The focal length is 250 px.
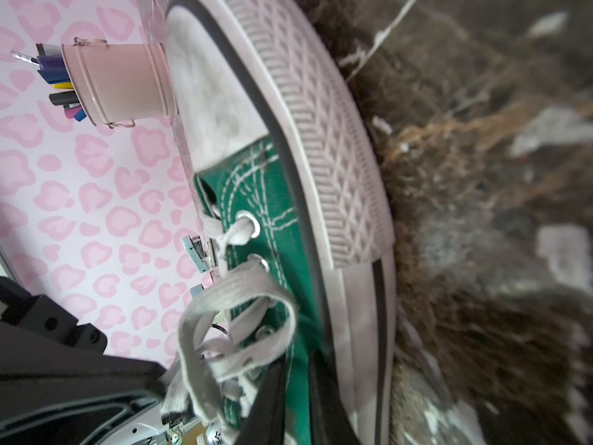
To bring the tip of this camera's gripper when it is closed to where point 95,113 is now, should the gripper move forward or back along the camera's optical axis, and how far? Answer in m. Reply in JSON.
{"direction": "forward", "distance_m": 0.242}

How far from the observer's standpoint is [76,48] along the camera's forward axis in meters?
0.312

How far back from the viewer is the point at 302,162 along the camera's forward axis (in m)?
0.063

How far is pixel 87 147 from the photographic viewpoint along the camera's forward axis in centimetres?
55.5

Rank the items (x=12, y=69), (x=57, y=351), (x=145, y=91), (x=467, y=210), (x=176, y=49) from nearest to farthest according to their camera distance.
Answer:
(x=467, y=210), (x=176, y=49), (x=57, y=351), (x=145, y=91), (x=12, y=69)

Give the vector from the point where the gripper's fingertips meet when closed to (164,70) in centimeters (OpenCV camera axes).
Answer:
(-18.6, -25.0, 25.7)

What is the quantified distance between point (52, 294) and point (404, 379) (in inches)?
30.80

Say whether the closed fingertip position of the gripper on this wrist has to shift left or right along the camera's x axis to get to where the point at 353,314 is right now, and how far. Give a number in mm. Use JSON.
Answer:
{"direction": "right", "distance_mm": 17}

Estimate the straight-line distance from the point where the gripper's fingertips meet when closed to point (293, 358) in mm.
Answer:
3

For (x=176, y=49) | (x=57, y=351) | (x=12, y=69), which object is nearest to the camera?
(x=176, y=49)

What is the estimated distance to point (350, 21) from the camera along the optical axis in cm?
6.7

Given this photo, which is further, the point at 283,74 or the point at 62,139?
the point at 62,139

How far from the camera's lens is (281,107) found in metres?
0.061

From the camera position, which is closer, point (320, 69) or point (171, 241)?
point (320, 69)

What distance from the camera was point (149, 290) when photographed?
674mm

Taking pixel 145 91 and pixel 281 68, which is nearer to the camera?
pixel 281 68

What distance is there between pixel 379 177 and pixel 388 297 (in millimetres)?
34

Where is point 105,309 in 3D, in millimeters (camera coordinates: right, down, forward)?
(-484, 208, 633)

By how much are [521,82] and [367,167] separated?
33 millimetres

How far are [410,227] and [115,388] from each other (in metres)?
0.117

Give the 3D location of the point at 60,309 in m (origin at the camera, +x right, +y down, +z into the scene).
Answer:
(-0.146, 0.051, 0.155)

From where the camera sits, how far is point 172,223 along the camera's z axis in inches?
26.25

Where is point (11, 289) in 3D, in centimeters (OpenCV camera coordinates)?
(-15.1, 3.3, 13.3)

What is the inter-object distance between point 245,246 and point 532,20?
0.083 m

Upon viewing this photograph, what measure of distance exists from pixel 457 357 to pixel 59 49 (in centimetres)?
48.3

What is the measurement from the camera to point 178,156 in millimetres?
641

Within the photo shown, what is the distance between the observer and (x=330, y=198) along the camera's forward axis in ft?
0.210
